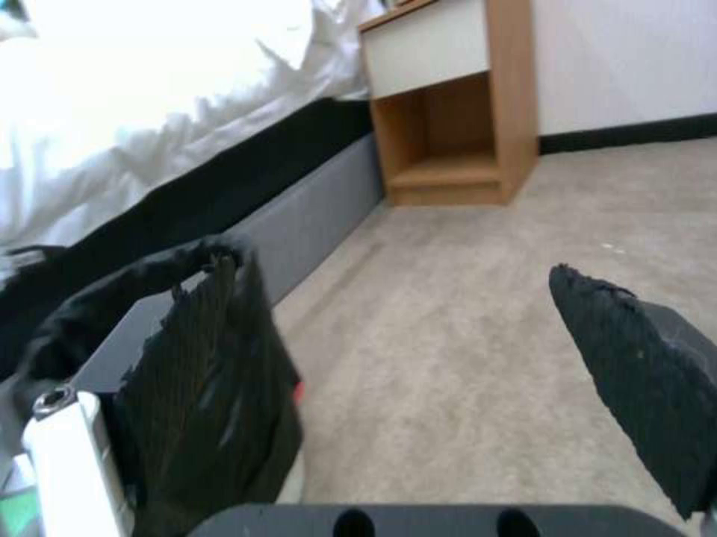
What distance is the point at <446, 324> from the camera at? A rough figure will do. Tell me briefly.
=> Roughly 70 centimeters from the viewpoint.
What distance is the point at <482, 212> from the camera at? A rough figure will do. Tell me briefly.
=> Roughly 101 centimeters from the viewpoint.
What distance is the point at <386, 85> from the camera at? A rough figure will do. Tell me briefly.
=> Roughly 108 centimeters from the viewpoint.
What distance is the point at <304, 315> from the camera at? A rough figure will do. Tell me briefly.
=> Roughly 88 centimeters from the viewpoint.
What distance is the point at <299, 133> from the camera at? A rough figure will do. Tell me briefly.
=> Roughly 105 centimeters from the viewpoint.
